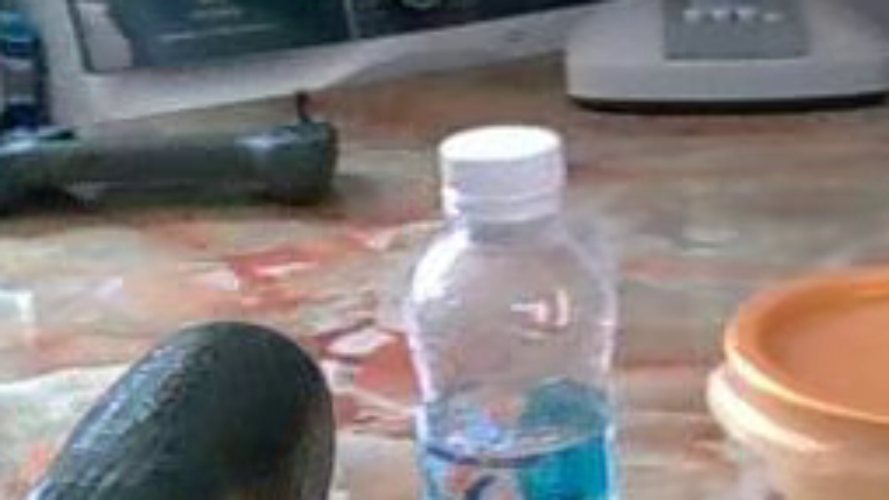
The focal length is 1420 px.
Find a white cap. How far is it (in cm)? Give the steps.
Location: (505, 169)
Edge pixels: (442, 174), (565, 174)
Span in the image = 565 − 442 = 123 px
True span ≈ 2.9 cm
Depth = focal length × true span ÷ span in the image = 1420 × 2.9 ÷ 123 = 33.5 cm
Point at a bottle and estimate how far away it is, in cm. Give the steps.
Location: (512, 309)
Edge pixels: (426, 395), (612, 391)
Span in the image = √((612 − 426)² + (395 − 391)²) = 186 px
True span ≈ 4.5 cm
Depth = focal length × true span ÷ span in the image = 1420 × 4.5 ÷ 186 = 34.4 cm
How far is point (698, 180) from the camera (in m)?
0.81
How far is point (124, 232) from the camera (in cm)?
73.3
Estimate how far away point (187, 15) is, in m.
1.14
